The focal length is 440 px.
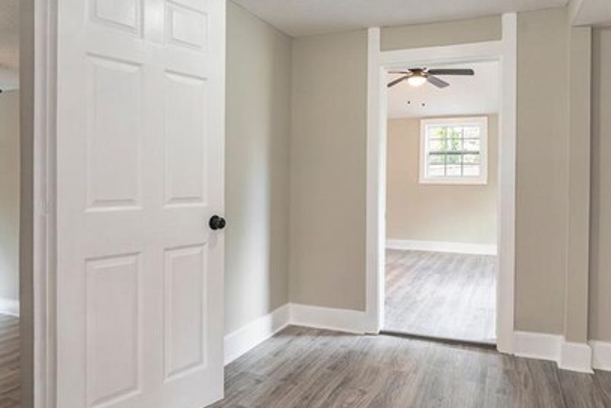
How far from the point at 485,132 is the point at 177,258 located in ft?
21.8

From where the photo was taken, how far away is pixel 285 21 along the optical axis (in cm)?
337

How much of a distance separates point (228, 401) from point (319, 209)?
1698 mm

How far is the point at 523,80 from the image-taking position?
303 cm

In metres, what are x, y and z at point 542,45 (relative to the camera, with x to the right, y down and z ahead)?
(1.67, -1.11, 2.96)

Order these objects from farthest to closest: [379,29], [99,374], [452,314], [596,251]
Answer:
[452,314]
[379,29]
[596,251]
[99,374]

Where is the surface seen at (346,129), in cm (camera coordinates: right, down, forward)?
(34, -61, 358)

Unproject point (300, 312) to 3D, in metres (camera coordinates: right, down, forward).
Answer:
(-0.03, 0.92, 3.80)

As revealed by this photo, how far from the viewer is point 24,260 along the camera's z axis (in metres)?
1.92

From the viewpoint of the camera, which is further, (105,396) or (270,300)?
(270,300)

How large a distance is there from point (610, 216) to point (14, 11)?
419 cm

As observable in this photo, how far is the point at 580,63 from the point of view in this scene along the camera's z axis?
110 inches

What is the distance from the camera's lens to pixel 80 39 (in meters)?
1.85

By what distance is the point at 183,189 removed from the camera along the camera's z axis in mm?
2289

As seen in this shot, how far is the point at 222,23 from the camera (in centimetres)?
245

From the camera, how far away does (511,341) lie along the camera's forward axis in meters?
3.09

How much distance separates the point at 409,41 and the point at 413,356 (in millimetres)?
2360

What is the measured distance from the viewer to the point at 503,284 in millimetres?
3106

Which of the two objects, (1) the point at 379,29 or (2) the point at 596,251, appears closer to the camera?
(2) the point at 596,251

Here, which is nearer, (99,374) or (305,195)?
(99,374)

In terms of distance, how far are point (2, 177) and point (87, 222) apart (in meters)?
3.72

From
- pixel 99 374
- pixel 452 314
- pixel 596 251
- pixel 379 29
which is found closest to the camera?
pixel 99 374

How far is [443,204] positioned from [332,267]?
4.82 m
